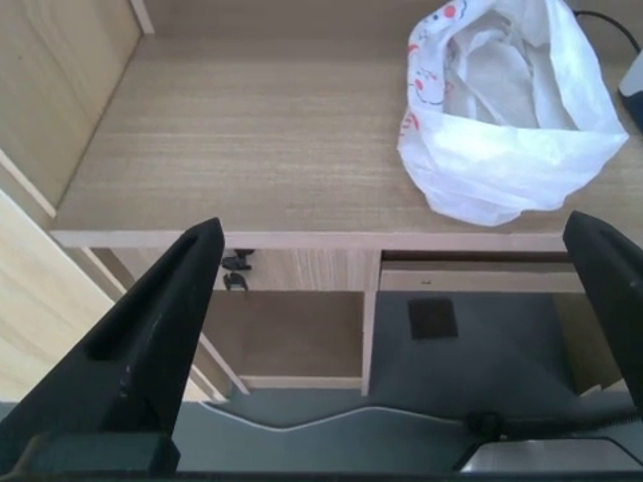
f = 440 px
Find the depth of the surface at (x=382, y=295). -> 116.6 cm
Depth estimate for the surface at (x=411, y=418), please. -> 99.4 cm
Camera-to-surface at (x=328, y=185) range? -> 45.1 cm
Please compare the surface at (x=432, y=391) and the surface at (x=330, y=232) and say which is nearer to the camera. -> The surface at (x=330, y=232)
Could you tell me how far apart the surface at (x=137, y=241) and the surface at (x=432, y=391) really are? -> 80.8 cm
